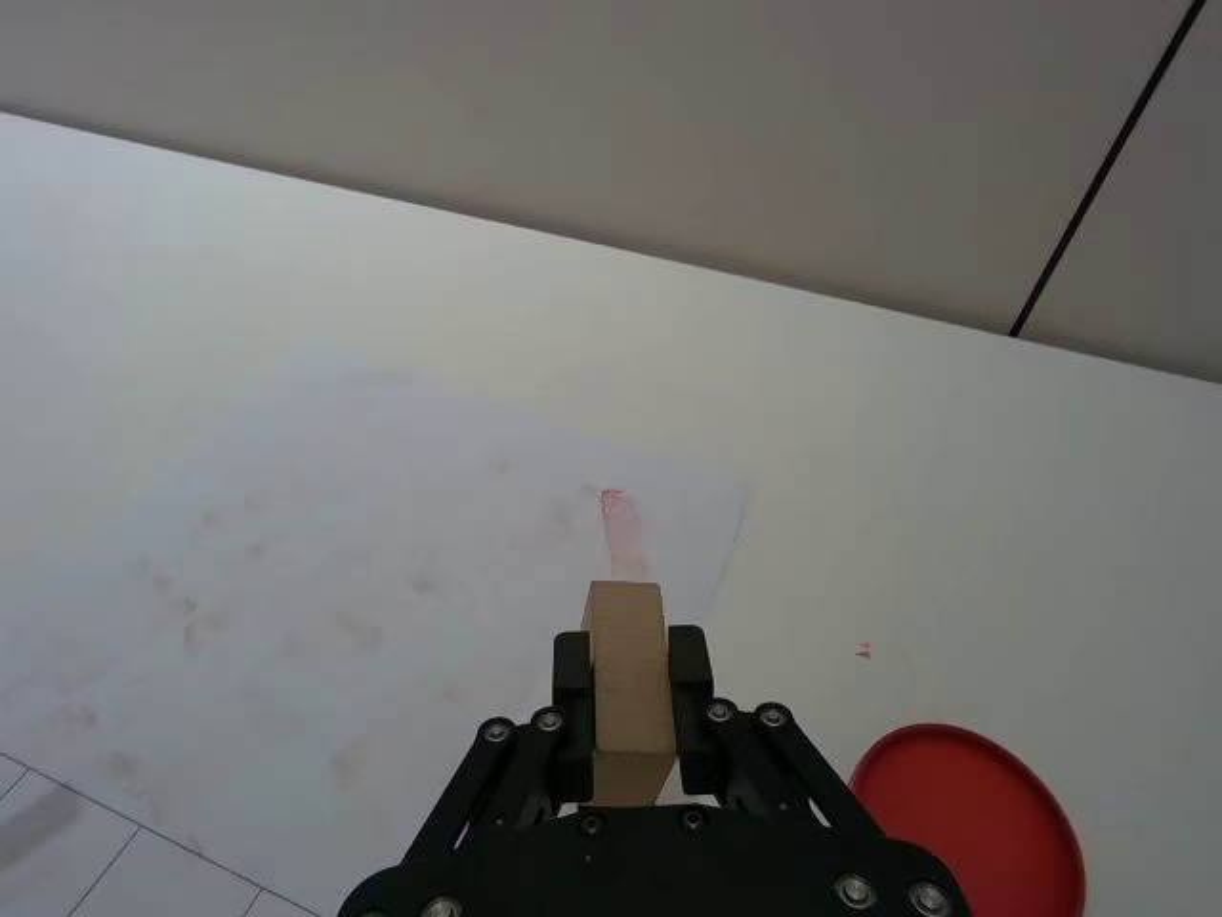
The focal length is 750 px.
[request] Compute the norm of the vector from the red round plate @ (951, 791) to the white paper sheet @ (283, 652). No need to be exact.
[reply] 21 centimetres
